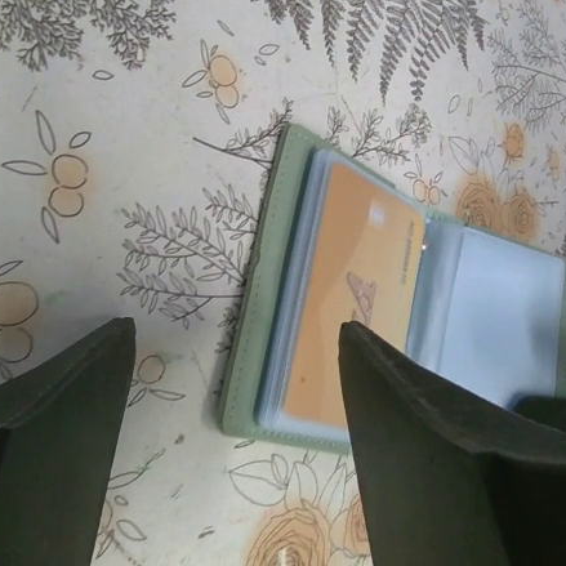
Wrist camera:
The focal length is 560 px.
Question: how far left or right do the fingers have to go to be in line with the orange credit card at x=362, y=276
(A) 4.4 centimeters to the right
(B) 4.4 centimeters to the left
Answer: A

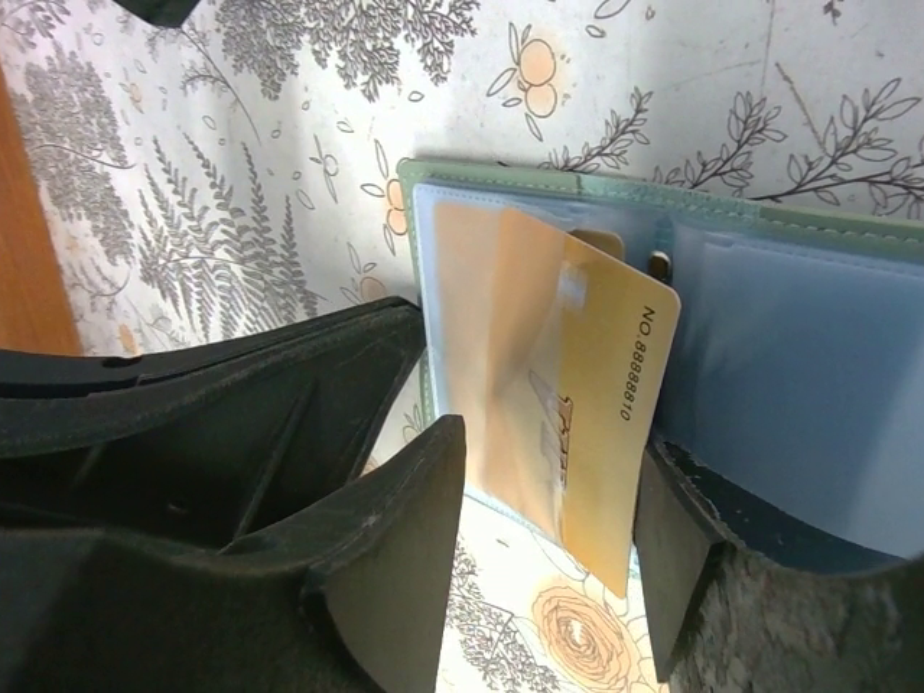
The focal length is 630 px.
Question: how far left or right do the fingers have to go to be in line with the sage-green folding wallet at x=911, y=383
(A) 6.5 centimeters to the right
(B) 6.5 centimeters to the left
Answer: A

